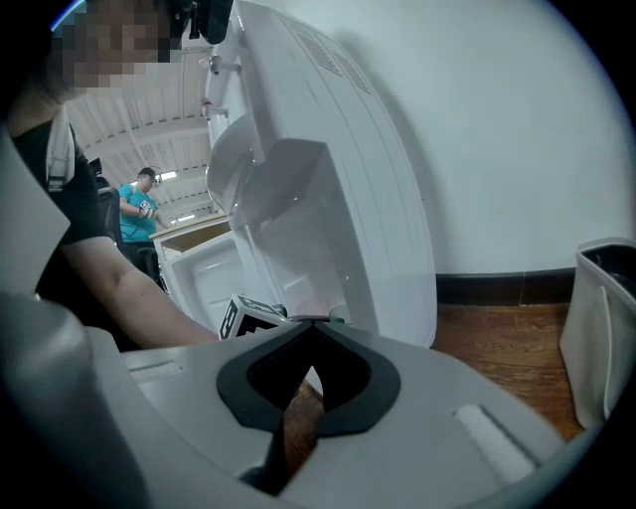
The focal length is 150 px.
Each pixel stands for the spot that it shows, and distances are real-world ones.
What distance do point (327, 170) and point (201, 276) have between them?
1.539 feet

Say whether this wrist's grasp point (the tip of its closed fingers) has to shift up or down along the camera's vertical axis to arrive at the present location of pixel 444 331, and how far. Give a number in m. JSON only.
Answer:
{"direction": "down", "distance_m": 0.156}

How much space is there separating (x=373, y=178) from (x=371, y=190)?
1.8cm

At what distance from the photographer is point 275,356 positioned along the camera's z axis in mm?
63

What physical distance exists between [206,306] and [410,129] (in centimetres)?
80.9

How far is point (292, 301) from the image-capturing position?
36.6cm

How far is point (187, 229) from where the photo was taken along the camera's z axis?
40.09 inches

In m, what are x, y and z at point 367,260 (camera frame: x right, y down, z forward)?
(0.042, 0.007, 0.124)

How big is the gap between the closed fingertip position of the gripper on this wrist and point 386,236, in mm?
114

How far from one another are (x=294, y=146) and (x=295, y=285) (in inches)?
12.70

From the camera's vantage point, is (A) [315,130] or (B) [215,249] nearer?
(A) [315,130]

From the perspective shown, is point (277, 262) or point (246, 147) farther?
point (277, 262)

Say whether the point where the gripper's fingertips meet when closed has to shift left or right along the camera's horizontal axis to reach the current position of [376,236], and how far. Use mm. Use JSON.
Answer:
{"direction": "right", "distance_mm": 63}

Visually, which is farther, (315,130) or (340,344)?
(315,130)

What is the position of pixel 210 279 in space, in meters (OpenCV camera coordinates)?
(-0.315, 0.081, 0.384)

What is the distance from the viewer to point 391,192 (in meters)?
0.17

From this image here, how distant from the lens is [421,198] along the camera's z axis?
36.1 cm

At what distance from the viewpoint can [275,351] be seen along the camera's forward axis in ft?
0.21

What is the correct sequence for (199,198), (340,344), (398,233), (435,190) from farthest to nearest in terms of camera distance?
(199,198), (435,190), (398,233), (340,344)

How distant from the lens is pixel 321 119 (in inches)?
4.17

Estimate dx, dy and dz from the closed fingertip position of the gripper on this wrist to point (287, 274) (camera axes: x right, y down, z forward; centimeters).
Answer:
(-6.5, 0.2, 25.6)

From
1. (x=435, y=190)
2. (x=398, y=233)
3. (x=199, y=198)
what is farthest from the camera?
(x=199, y=198)

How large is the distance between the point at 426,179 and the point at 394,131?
0.19 m

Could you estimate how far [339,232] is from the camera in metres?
0.13

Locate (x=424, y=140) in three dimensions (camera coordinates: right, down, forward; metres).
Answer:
(0.289, -0.300, 0.296)

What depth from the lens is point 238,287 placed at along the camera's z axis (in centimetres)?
38.2
